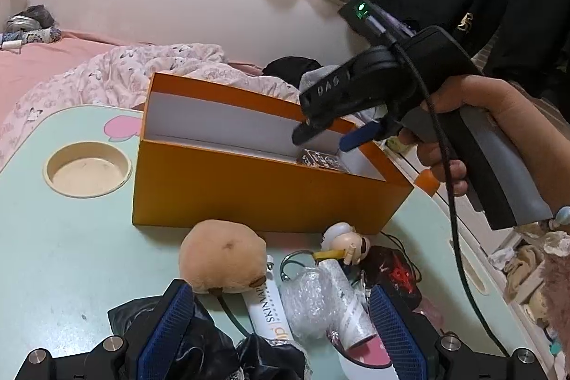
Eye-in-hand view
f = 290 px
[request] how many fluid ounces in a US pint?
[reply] 16 fl oz
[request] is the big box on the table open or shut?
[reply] It's open, with no lid on it.
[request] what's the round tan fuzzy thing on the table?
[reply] It looks like a soft plush toy.
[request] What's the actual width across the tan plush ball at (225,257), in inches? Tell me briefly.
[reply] The width of the tan plush ball at (225,257) is 2.0 in.
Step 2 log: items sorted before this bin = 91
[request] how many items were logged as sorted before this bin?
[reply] 91 items
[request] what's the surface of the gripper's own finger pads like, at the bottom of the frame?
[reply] They're blue with fine ridges.
